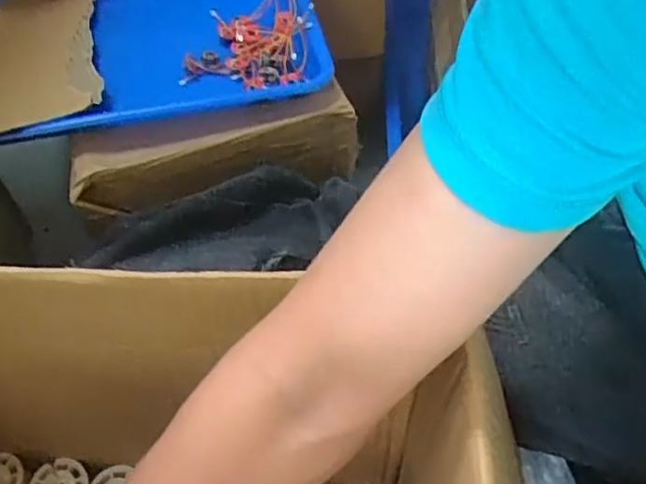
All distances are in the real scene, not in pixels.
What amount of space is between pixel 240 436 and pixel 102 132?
1.204 feet

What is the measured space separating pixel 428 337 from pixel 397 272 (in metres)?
0.04

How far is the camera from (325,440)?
30.2 cm

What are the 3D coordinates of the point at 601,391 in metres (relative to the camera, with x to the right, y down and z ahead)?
(0.161, 0.086, 0.392)

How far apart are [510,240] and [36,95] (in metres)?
0.62

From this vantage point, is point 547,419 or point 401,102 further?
point 401,102

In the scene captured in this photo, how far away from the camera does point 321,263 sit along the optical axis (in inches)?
11.01

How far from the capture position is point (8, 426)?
21.40 inches

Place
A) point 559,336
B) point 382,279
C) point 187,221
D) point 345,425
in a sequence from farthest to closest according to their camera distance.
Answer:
point 187,221 > point 559,336 > point 345,425 > point 382,279

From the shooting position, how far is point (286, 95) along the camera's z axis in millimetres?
563

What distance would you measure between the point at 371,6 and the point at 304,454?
0.90 m

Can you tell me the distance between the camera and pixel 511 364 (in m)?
0.40

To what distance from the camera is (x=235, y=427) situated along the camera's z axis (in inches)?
11.69

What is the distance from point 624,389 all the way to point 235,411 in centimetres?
23.3

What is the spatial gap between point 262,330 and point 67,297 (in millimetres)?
119

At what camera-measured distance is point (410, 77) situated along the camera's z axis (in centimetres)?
95.3

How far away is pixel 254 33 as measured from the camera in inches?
23.41

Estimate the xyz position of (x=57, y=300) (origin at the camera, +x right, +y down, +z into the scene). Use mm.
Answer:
(-145, 32, 348)

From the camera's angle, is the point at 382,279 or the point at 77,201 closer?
the point at 382,279

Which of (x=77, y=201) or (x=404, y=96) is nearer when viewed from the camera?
(x=77, y=201)

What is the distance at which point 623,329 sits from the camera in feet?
1.28

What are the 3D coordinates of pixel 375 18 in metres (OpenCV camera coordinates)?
(0.089, -0.381, 1.100)

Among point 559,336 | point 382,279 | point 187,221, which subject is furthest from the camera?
point 187,221
